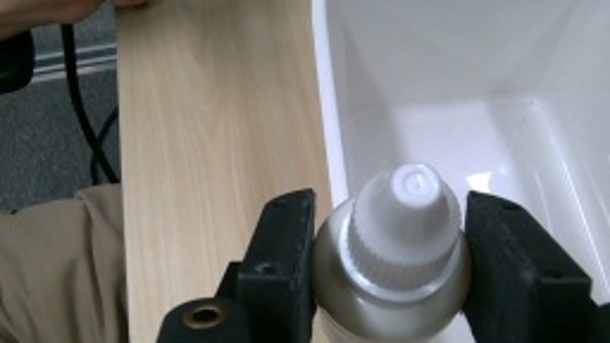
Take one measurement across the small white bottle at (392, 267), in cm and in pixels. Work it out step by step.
Actual size: about 2.8 cm
Edge pixels: (339, 206), (443, 327)
Size in the image = sqrt((443 - 339)^2 + (327 - 206)^2) = 160 px
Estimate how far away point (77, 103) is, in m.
0.545
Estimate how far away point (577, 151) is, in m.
0.351
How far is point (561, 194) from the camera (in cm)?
35.2
